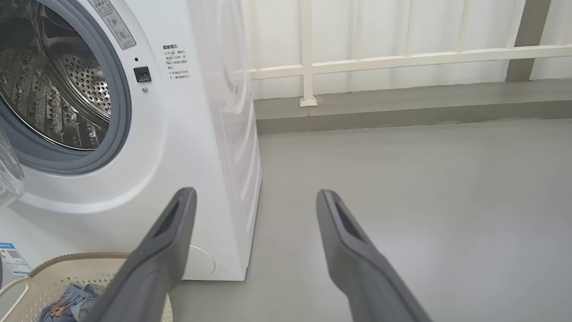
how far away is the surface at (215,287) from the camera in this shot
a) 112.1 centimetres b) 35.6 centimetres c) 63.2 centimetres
c
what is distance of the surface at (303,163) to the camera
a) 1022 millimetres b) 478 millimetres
a
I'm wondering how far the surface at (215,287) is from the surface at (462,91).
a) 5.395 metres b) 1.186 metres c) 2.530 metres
b
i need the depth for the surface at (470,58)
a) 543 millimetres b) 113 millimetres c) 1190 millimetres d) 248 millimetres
c
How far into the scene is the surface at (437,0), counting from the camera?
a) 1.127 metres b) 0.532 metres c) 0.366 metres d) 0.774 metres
a
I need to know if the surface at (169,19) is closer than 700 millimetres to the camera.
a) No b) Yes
b
